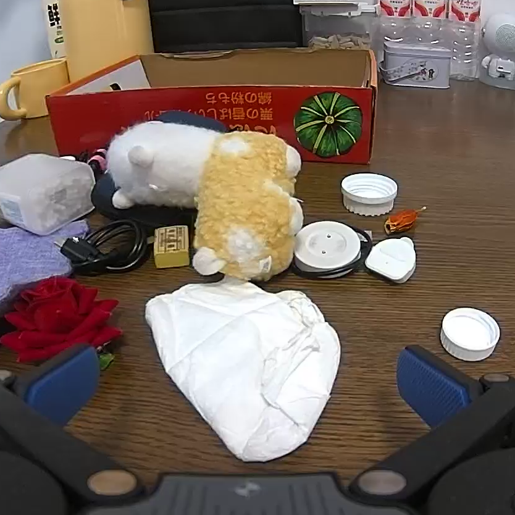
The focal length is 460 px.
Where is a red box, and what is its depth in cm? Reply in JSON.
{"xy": [315, 99], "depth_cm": 37.4}
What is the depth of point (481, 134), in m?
0.469
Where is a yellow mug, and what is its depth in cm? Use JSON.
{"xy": [33, 82], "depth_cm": 62.3}
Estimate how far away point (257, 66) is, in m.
0.589
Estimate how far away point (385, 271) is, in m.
0.250
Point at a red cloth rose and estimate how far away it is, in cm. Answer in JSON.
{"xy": [61, 313], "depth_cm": 20.1}
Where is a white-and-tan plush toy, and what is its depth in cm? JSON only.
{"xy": [249, 215], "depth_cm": 23.5}
